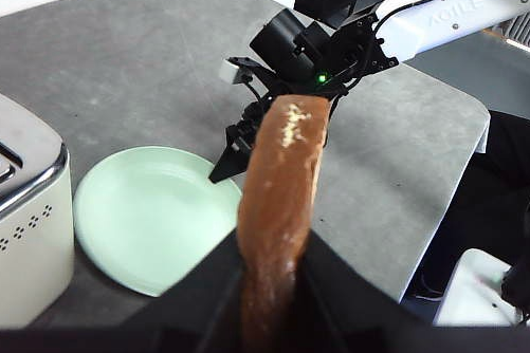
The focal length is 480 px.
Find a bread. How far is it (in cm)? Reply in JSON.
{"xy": [280, 183], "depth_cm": 10.2}
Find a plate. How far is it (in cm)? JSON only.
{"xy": [151, 215], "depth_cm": 56.7}
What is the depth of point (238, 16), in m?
1.01
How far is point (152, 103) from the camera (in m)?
0.73
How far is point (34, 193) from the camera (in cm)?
34.9
